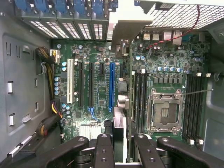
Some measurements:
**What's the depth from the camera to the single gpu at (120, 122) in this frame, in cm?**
12.6cm

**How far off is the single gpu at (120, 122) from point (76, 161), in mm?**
49mm

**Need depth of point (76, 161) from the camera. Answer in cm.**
9.5cm

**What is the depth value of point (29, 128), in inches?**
7.8in

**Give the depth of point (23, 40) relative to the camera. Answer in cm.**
17.8cm

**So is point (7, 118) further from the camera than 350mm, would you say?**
No

